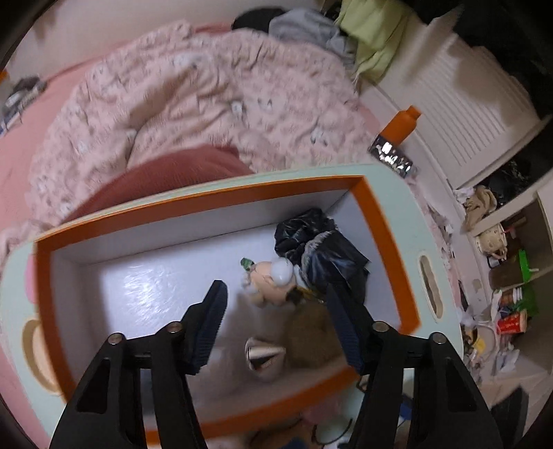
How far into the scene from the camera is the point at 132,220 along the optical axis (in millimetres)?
105

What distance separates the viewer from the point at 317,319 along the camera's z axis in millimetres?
147

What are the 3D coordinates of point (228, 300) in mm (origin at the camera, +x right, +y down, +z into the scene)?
(-36, 53, 157)

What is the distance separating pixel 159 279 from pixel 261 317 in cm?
8.7

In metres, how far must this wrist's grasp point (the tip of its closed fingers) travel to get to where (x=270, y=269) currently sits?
0.02

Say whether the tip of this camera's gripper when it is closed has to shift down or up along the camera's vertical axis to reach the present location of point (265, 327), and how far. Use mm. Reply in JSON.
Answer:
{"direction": "down", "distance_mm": 40}

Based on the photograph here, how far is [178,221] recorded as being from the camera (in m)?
0.13

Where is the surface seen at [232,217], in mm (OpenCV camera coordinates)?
(-30, -11, 149)

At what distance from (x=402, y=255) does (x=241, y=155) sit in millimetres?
294

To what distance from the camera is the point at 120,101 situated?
264mm

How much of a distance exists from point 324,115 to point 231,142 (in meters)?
0.32

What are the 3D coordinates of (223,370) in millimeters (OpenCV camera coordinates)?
(-39, 105, 134)

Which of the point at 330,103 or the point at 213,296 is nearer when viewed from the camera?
the point at 213,296

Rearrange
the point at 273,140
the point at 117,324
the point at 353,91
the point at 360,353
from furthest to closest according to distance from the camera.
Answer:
the point at 353,91
the point at 273,140
the point at 117,324
the point at 360,353

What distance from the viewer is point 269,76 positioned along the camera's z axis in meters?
0.57

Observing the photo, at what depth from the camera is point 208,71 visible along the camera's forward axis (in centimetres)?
34.9

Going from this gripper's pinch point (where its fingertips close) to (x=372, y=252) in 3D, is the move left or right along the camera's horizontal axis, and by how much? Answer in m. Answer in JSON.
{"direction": "right", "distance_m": 0.079}

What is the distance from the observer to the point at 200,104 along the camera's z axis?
1.219 feet

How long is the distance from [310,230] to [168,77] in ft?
1.33

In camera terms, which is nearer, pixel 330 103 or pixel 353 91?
pixel 330 103

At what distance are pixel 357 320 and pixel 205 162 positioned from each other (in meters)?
0.21

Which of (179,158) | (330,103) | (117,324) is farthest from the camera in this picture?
(330,103)

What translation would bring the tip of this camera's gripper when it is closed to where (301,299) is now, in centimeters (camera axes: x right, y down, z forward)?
(1.9, 1.5, 1.9)

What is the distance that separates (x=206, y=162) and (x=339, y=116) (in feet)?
1.56

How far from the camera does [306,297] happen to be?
0.494 feet

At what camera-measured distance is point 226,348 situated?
14.1 centimetres

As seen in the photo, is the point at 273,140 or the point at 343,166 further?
the point at 273,140
